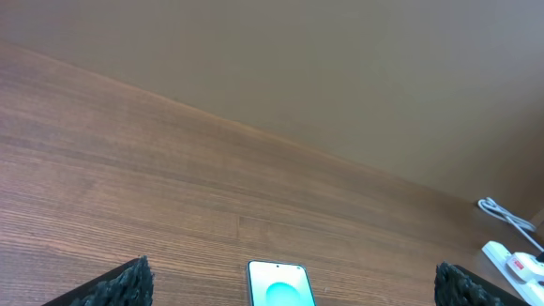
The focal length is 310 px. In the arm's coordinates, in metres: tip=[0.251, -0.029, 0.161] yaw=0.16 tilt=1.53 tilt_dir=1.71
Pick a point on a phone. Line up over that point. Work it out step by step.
Phone: pixel (282, 299)
Spot straight below the gripper: below the picture
Offset right in the picture ≈ 0.060 m
Offset up in the picture ≈ 0.136 m
Picture right, in the arm's axes = (cos(yaw), sin(yaw)) = (cos(0.16), sin(0.16)) = (0.987, 0.159)
Picture up, in the arm's axes = (-sin(yaw), cos(yaw)) = (-0.159, 0.987)
Move = offset right × picture right + offset up × picture up = 0.060 × (0.987, 0.159) + 0.136 × (-0.159, 0.987) = (0.038, 0.144) m
Target = tip + move = (0.251, -0.029) + (0.038, 0.144) = (0.289, 0.115) m
Distance to move = √(0.038² + 0.144²) = 0.149 m
Lined up before moving (within 0.02 m)? 0.149 ≥ 0.02, so no
